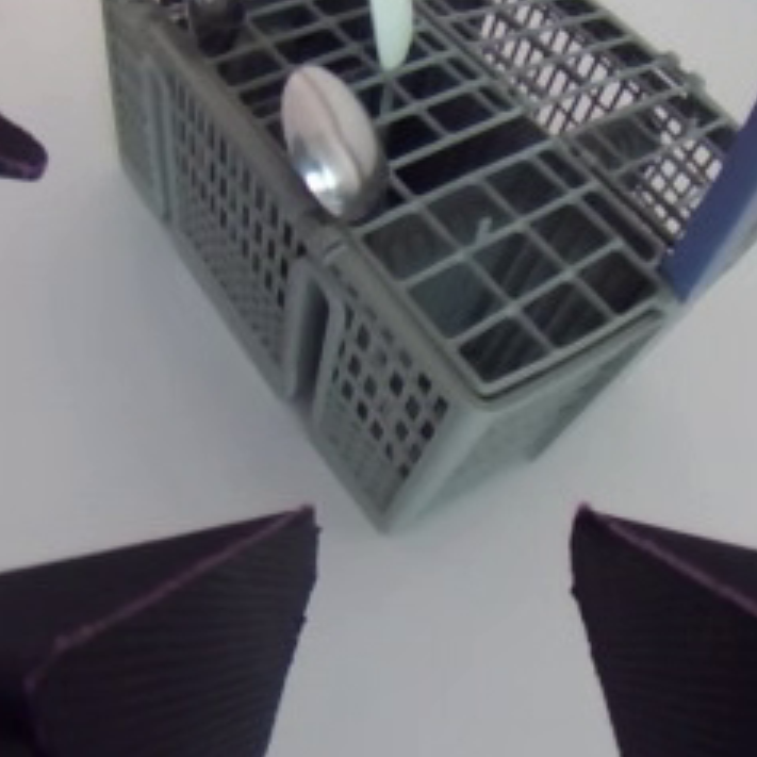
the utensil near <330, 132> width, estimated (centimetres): 2.1
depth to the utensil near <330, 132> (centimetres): 16.3
